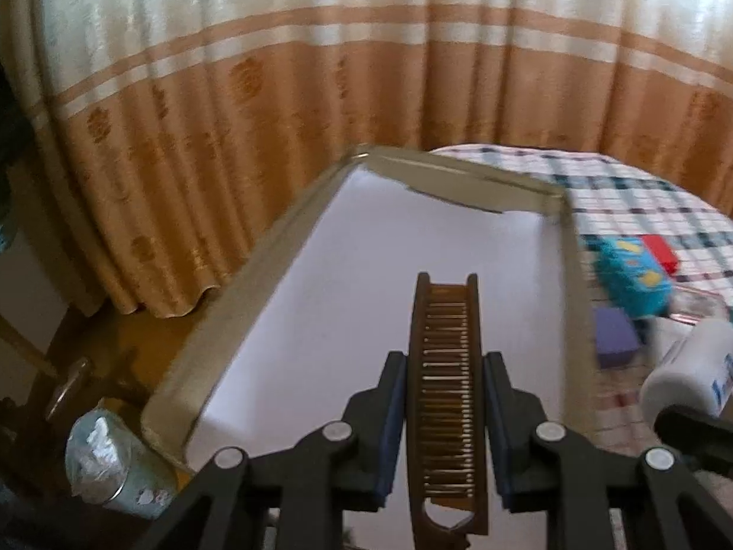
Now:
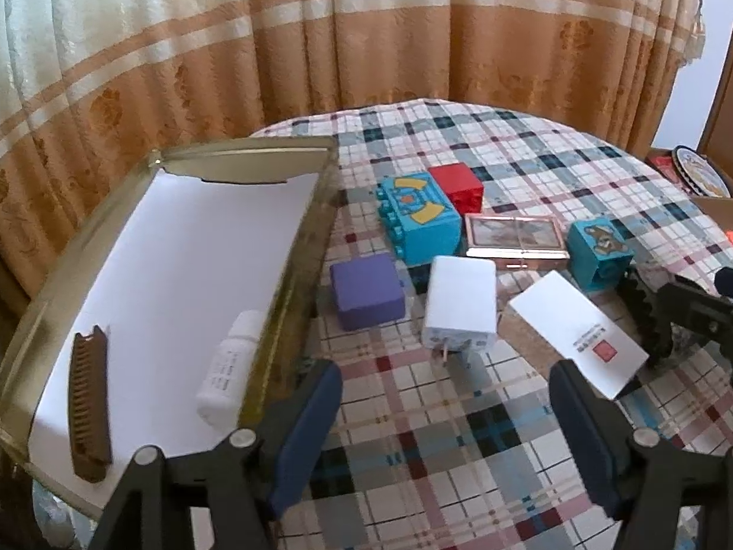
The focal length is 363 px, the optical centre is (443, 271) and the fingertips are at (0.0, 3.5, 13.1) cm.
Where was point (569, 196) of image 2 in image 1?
[721, 275]
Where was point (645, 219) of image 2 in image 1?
out of view
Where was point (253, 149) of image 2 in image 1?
[463, 170]
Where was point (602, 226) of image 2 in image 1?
out of view
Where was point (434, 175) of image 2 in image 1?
[647, 243]
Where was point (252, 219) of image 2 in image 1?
[464, 241]
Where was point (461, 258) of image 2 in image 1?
[672, 320]
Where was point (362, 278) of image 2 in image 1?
[613, 327]
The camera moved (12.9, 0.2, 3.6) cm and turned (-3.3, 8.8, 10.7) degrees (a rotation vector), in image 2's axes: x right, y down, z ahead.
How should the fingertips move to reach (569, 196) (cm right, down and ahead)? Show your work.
In image 1: (721, 275)
Lens distortion: too large to triangulate
Estimated depth ~ 30.8 cm
Right of the camera ~ 11.3 cm
Down from the camera ~ -6.8 cm
From the fingertips = (right, down, depth) - fingertips = (11.3, -6.8, 30.8) - (0.0, 3.5, 13.1) = (11.3, -10.3, 17.7) cm
Between the fingers? no
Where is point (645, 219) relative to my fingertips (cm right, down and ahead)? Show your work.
In image 1: out of view, so can't triangulate
Estimated depth ~ 28.5 cm
Right of the camera ~ 17.9 cm
Down from the camera ~ -4.6 cm
From the fingertips = (right, down, depth) - fingertips = (17.9, -4.6, 28.5) - (0.0, 3.5, 13.1) = (17.9, -8.1, 15.4) cm
Between the fingers? no
